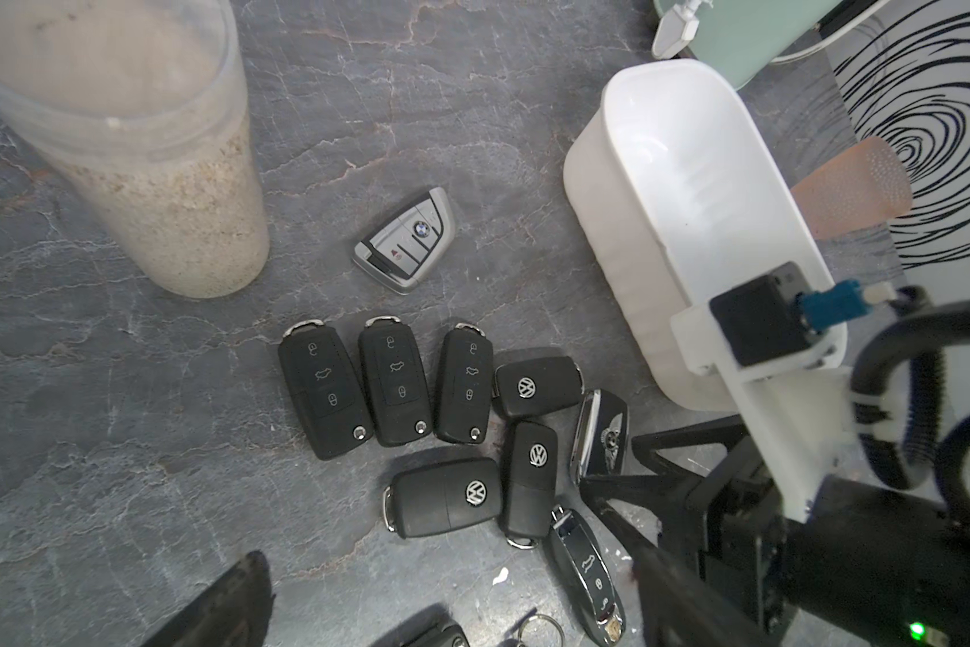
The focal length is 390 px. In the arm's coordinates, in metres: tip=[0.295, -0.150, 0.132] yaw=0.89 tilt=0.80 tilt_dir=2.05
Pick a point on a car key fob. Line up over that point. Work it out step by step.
Car key fob: pixel (324, 386)
Spot straight below the gripper: (363, 505)
Offset right in the image ≈ -0.025 m
Offset up in the image ≈ 0.057 m
Image right, in the arm's axes = (cos(yaw), sin(yaw)) = (cos(0.89), sin(0.89)) = (0.629, 0.777)
Image up, in the arm's axes = (-sin(yaw), cos(yaw)) = (-0.777, 0.629)
Move = offset right × image right + offset up × image up = -0.025 × (0.629, 0.777) + 0.057 × (-0.777, 0.629) = (-0.060, 0.016) m
Target = tip + move = (0.295, -0.150) + (-0.060, 0.016) = (0.235, -0.134) m
Length of the move = √((-0.060)² + 0.016²) = 0.062 m
Lined up already (within 0.02 m)? 0.062 ≥ 0.02, so no
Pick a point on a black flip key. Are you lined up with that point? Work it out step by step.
Black flip key: pixel (534, 443)
Spot straight below the gripper: (363, 505)
Offset right in the image ≈ 0.099 m
Offset up in the image ≈ 0.030 m
Image right, in the arm's axes = (cos(yaw), sin(yaw)) = (cos(0.89), sin(0.89)) = (0.629, 0.777)
Image up, in the arm's axes = (-sin(yaw), cos(yaw)) = (-0.777, 0.629)
Move = offset right × image right + offset up × image up = 0.099 × (0.629, 0.777) + 0.030 × (-0.777, 0.629) = (0.039, 0.096) m
Target = tip + move = (0.295, -0.150) + (0.039, 0.096) = (0.334, -0.054) m
Length of the move = √(0.039² + 0.096²) = 0.104 m
Lined up (within 0.02 m)? 0.104 ≥ 0.02, so no
